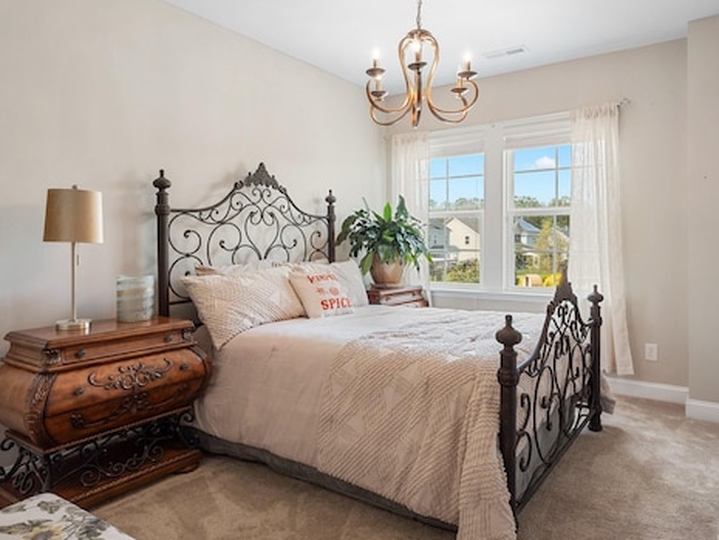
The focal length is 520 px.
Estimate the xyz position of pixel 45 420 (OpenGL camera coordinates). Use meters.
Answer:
(-1.28, -0.61, -2.18)

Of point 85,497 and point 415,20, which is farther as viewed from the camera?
point 415,20

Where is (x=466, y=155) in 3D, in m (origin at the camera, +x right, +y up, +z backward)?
(1.02, 1.09, -4.81)

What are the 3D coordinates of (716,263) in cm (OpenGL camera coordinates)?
(237, 4, -331)

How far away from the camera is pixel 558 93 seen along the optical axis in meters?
4.18

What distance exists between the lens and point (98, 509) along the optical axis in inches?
94.5

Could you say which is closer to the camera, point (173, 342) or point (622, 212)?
point (173, 342)

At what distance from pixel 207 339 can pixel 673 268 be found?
3308 mm

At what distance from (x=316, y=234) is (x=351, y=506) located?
254 cm

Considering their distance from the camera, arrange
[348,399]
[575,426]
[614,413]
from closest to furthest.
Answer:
[348,399], [575,426], [614,413]

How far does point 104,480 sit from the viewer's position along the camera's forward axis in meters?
2.50

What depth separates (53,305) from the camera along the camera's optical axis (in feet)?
9.12

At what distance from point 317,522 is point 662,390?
9.48ft

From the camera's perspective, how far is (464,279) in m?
4.90

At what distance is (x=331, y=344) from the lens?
2537 mm

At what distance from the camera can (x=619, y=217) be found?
3883mm

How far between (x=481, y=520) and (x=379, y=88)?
6.54 ft

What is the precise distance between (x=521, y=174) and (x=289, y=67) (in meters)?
2.19

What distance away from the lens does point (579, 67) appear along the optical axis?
4.07 m

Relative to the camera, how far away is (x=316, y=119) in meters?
4.43

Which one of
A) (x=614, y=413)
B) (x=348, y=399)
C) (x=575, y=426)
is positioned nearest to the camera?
(x=348, y=399)

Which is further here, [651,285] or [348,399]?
[651,285]

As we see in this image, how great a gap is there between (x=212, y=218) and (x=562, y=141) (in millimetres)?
2907
